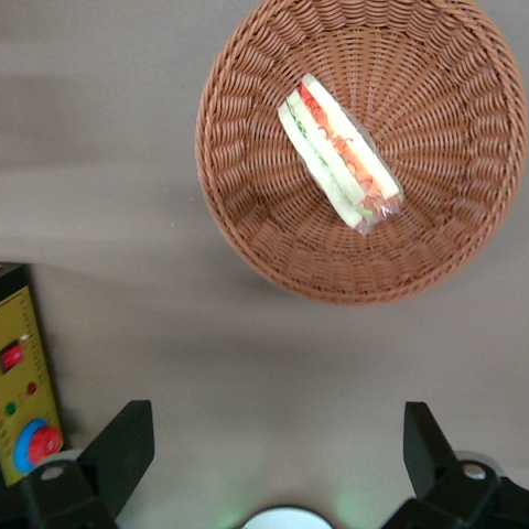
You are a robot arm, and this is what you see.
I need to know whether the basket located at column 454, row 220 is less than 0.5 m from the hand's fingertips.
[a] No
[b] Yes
[b] Yes
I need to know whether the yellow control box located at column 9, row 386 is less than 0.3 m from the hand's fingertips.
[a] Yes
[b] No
[b] No
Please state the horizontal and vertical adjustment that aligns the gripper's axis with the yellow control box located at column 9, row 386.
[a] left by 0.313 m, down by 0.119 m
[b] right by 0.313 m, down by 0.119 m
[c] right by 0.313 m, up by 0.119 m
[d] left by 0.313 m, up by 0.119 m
[a] left by 0.313 m, down by 0.119 m
